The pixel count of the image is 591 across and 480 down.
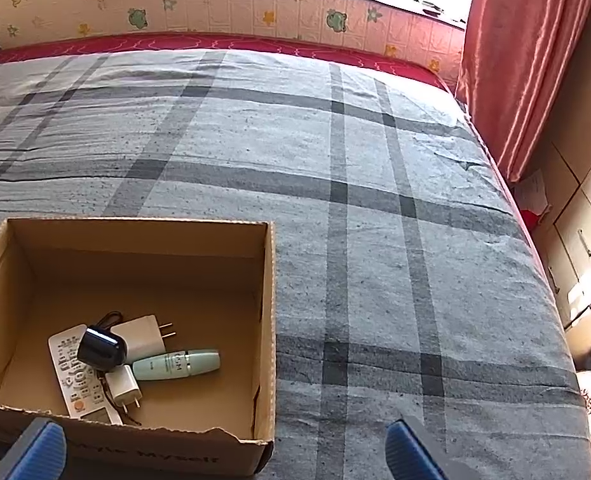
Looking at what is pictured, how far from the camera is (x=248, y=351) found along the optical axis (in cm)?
39.9

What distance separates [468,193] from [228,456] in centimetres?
62.0

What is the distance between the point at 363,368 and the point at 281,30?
124.2 cm

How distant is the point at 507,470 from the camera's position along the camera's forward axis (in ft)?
1.083

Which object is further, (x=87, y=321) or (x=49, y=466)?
(x=87, y=321)

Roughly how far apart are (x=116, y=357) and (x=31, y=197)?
39.1 centimetres

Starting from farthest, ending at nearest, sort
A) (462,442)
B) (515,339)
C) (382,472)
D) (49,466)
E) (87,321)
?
(515,339), (87,321), (462,442), (382,472), (49,466)

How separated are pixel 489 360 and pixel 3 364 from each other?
22.71 inches

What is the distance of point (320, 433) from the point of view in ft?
1.145

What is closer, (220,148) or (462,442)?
(462,442)

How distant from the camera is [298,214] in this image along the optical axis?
57.1 centimetres

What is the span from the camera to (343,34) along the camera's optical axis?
4.144 ft

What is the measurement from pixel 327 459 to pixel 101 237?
0.320m

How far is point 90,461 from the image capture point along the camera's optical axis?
28.3 cm

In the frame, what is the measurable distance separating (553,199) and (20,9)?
7.101 feet

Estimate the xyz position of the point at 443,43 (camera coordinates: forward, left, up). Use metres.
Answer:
(1.238, -0.562, 0.732)

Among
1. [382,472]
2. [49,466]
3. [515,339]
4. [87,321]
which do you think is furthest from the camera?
[515,339]

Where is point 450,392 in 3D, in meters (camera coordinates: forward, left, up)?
(0.398, -0.182, -0.163)

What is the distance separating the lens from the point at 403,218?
23.77 inches

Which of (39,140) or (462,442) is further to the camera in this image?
(39,140)

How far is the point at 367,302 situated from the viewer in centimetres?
47.3

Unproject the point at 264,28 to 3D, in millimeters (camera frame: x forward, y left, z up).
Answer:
(1261, 79, 765)

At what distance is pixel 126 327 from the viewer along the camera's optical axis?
0.370m
